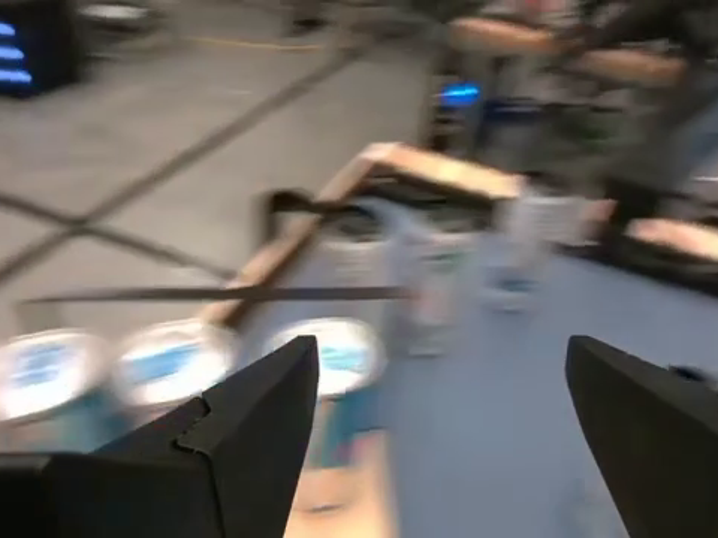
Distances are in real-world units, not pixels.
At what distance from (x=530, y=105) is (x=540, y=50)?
38.67 inches

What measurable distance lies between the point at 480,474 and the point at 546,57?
64.05 inches

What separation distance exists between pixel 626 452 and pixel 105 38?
12.112 ft

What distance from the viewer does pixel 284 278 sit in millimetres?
582

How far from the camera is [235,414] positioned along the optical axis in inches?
2.77

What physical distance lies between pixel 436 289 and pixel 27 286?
158.0cm

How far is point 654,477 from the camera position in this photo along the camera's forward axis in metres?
0.072

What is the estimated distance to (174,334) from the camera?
26.4 centimetres

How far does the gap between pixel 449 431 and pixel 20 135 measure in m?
2.547

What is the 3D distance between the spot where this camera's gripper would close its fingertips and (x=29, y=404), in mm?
204

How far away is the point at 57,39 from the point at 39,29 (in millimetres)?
84

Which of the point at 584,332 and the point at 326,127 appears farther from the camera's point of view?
the point at 326,127

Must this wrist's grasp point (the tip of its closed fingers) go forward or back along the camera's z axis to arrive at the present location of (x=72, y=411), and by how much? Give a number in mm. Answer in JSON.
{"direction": "forward", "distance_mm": 129}

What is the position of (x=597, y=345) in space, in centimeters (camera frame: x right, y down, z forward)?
(4.8, 1.6, 9.4)

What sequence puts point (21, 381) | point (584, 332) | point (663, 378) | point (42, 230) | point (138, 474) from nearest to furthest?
point (138, 474) < point (663, 378) < point (21, 381) < point (584, 332) < point (42, 230)

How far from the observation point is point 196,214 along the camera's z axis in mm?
1911

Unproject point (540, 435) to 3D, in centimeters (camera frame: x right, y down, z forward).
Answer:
(17.0, 15.6, 43.8)

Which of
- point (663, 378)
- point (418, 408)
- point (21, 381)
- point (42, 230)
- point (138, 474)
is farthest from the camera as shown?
point (42, 230)

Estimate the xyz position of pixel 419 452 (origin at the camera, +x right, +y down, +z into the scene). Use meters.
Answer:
(0.053, 0.159, 0.415)

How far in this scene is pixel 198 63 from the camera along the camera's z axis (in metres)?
3.144

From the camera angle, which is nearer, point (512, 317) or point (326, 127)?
point (512, 317)

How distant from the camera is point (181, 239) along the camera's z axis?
5.825 ft

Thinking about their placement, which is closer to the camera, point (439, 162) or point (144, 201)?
point (439, 162)

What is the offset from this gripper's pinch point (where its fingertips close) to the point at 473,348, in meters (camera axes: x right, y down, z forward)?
(0.106, 0.067, 0.408)

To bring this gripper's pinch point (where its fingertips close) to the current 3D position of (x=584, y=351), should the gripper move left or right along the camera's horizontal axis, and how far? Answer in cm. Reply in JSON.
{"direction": "right", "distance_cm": 2.7}

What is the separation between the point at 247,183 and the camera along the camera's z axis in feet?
6.979

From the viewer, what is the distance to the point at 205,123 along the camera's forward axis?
2.554 metres
